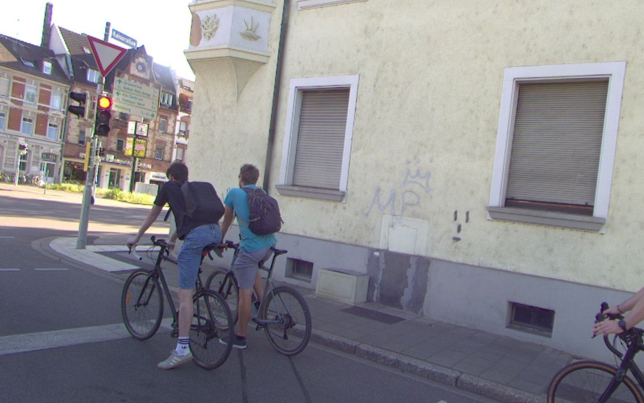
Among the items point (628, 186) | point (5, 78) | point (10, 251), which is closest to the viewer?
point (628, 186)

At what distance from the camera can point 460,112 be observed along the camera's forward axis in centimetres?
702

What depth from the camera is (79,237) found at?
1268 cm

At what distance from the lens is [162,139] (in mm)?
67905

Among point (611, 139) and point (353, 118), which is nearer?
point (611, 139)

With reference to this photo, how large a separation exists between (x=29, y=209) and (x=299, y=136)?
14.5 metres

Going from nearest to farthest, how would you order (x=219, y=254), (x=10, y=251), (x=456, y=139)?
(x=219, y=254) < (x=456, y=139) < (x=10, y=251)

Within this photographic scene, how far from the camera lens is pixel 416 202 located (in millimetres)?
7359

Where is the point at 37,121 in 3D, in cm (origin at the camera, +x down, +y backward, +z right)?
(-822, -5607, -3045)

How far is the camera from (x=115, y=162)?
6087cm

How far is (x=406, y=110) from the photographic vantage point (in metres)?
7.54

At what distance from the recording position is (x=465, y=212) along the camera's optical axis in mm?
6852

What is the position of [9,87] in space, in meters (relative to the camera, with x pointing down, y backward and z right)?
(-11.27, -53.91, -31.94)

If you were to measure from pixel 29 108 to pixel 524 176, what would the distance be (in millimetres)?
59921

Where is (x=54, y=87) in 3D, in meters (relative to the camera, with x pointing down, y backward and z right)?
(-12.06, -57.16, -29.19)

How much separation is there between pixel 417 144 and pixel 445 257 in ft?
5.70

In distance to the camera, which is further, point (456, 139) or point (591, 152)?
point (456, 139)

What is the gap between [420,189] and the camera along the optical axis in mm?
7333

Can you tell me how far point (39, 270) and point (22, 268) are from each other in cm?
27

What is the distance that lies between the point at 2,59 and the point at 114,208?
3695 cm

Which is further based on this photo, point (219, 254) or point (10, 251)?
point (10, 251)

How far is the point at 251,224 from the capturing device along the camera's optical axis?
5.12 meters

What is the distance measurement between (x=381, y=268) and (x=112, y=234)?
9.61 m
